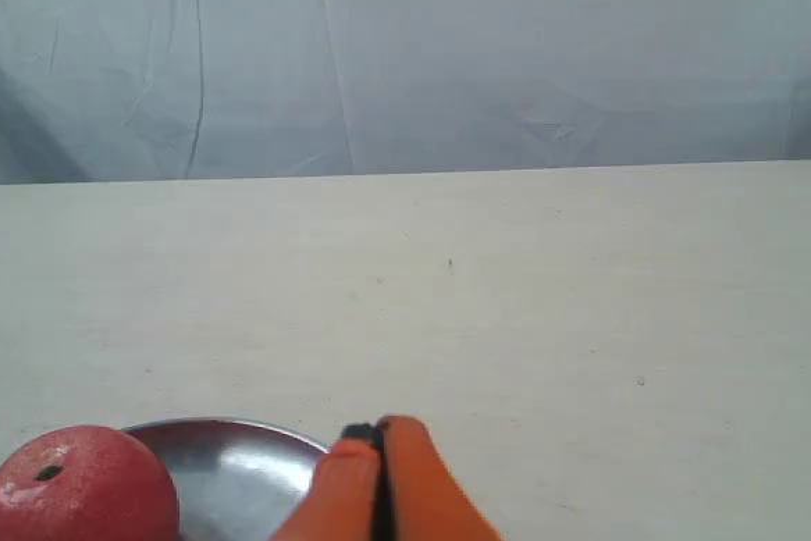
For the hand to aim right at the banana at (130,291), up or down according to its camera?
I'd need a view that shows the banana, and this one doesn't.

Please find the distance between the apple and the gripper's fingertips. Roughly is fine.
roughly 19 centimetres

